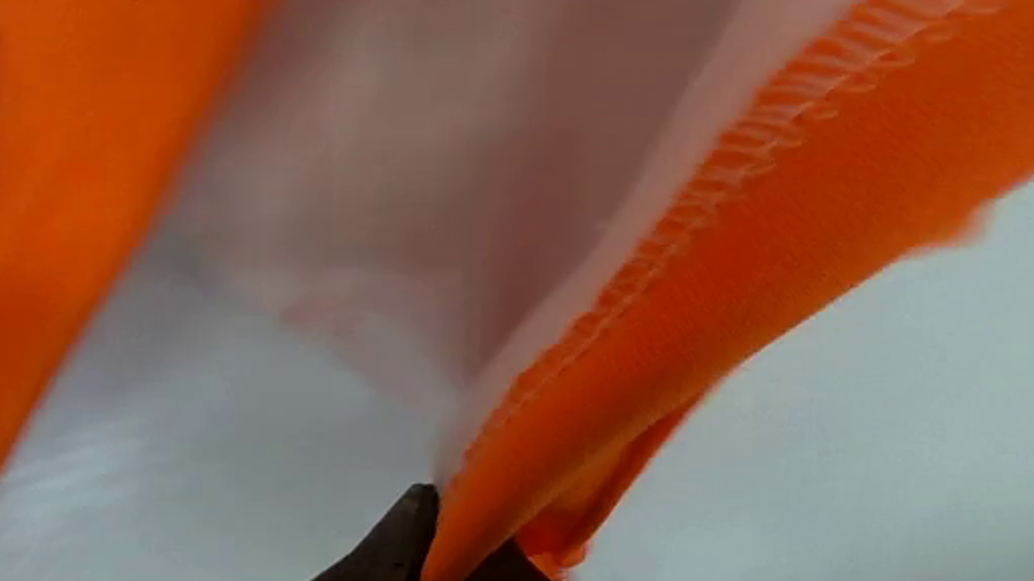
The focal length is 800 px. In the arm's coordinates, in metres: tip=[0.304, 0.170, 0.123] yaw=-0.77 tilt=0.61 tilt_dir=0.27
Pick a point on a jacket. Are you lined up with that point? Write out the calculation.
Jacket: pixel (927, 86)
Spot straight below the gripper: (347, 349)
Error right in the picture: about 0.064 m
Error up in the picture: about 0.073 m
Picture right, in the arm's axes = (cos(yaw), sin(yaw)) = (cos(-0.77), sin(-0.77)) = (0.718, -0.696)
Picture up, in the arm's axes = (-sin(yaw), cos(yaw)) = (0.696, 0.718)
Move = error right * picture right + error up * picture up = 0.064 * (0.718, -0.696) + 0.073 * (0.696, 0.718) = (0.097, 0.008) m
Goal = tip + move = (0.304, 0.170) + (0.097, 0.008) = (0.401, 0.178) m
Length of the move = sqrt(0.097^2 + 0.008^2) = 0.097 m
Lined up (within 0.02 m)? 0.097 >= 0.02, so no
